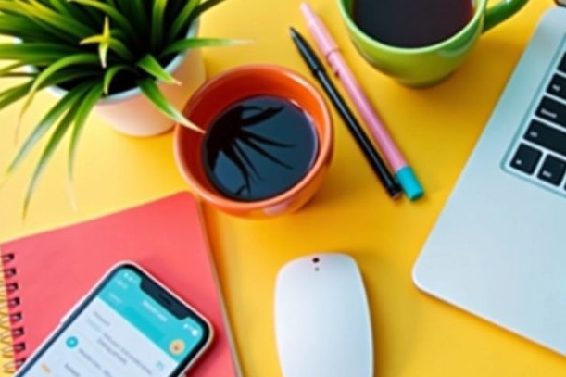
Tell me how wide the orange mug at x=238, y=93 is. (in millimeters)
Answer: 90 millimeters
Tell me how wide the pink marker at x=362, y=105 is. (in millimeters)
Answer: 10 millimeters
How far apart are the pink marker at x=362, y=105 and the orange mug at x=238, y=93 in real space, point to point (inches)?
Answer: 3.1 inches
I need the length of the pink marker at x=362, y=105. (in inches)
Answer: 5.6 inches
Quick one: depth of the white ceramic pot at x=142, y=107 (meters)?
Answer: 0.867 meters
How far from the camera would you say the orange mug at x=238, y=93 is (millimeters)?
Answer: 878 millimeters
